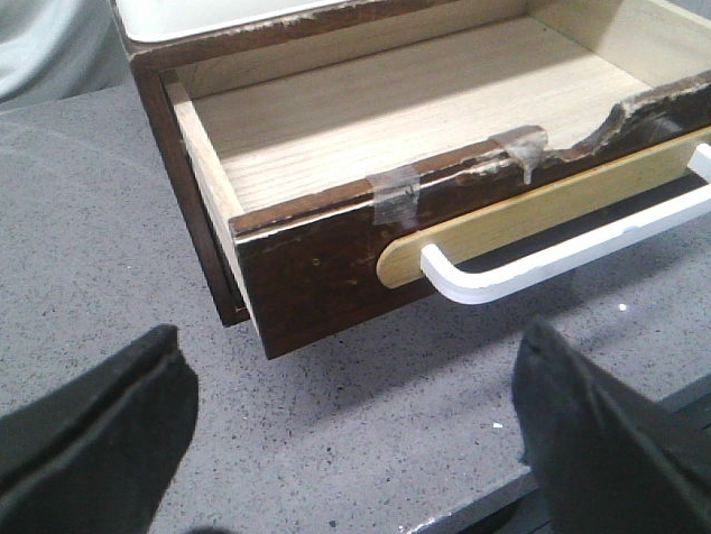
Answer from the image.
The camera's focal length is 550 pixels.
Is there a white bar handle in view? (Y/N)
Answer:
Y
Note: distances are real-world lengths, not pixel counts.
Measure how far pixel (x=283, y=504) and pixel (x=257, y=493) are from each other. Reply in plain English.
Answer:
I'd say 1.7 centimeters.
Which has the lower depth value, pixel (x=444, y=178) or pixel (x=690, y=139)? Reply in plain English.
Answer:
Pixel (x=444, y=178), it seems.
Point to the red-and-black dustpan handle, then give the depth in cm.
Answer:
I can't tell, because I don't see any red-and-black dustpan handle.
